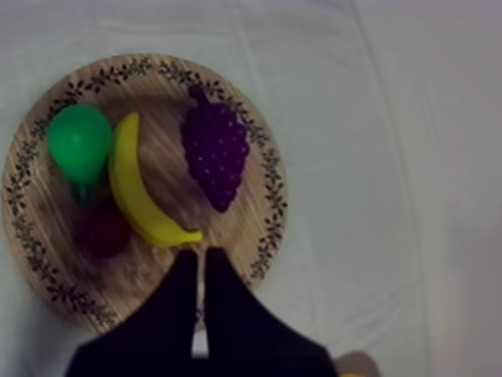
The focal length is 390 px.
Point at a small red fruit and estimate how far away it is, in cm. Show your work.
Position in the image: (103, 228)
Edges: (88, 214), (120, 253)
Size in pixels = sqrt((120 - 88)**2 + (253 - 214)**2) = 50 px
Real size ~ 4.7 cm
Distance from the camera = focal length * real size / size in pixels = 390 * 4.7 / 50 = 36.7 cm
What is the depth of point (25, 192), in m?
0.35
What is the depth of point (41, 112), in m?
0.36
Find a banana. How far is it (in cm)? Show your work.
Position in the image: (129, 191)
Edges: (114, 135), (174, 246)
Size in pixels = sqrt((174 - 114)**2 + (246 - 135)**2) = 126 px
Real size ~ 12.4 cm
Distance from the camera = focal length * real size / size in pixels = 390 * 12.4 / 126 = 38.4 cm
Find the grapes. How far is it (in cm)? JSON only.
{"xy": [215, 150], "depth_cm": 37.8}
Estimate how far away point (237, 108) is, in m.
0.43
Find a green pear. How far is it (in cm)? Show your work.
Position in the image: (79, 139)
Edges: (58, 166), (111, 127)
Size in pixels = sqrt((111 - 58)**2 + (166 - 127)**2) = 66 px
Real size ~ 6.1 cm
Distance from the camera = focal length * real size / size in pixels = 390 * 6.1 / 66 = 36.0 cm
